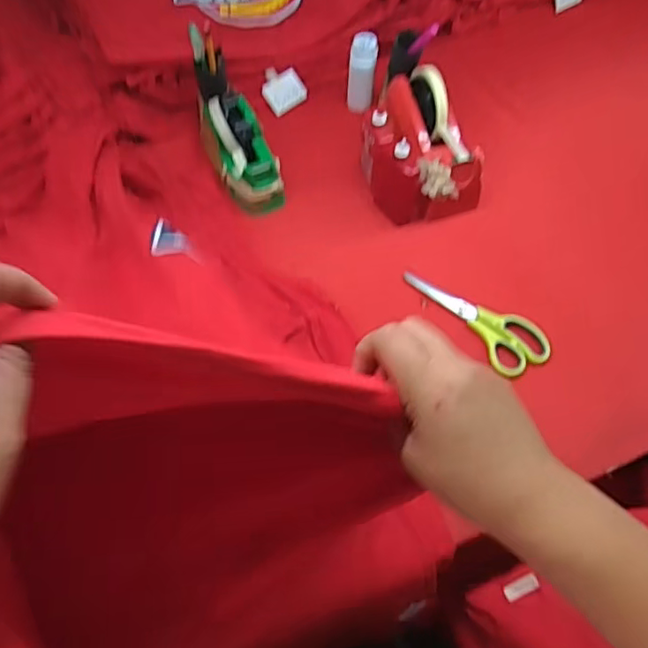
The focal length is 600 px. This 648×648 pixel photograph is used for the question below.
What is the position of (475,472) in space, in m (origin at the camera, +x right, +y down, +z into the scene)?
(0.085, 0.083, 0.338)

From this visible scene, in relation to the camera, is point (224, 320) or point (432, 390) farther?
point (224, 320)

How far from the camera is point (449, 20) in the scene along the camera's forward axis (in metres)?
0.94

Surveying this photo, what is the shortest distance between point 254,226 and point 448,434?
0.51 m

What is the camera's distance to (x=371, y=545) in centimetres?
57.7

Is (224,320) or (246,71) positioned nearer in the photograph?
(224,320)

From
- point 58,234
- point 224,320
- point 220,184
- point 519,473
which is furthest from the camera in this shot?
point 220,184

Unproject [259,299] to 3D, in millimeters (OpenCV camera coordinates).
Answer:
(-69, -26, 649)

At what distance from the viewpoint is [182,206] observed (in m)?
0.76

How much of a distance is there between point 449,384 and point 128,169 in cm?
55.1

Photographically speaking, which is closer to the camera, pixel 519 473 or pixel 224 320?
pixel 519 473

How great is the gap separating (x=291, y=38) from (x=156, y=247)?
1.428 feet

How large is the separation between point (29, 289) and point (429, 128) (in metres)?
0.61

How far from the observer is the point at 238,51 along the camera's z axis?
0.87m

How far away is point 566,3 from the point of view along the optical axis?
1011 mm

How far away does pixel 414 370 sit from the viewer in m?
0.35

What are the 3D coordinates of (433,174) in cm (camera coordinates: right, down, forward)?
(13.2, -18.1, 73.0)

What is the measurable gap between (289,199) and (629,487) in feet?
1.81

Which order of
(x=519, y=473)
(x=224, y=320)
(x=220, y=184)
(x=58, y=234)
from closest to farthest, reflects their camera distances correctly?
(x=519, y=473) < (x=224, y=320) < (x=58, y=234) < (x=220, y=184)

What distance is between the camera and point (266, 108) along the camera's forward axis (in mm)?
883

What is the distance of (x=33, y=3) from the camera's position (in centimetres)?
89.9

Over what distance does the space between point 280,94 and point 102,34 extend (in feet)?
0.82

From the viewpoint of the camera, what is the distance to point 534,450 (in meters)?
0.34
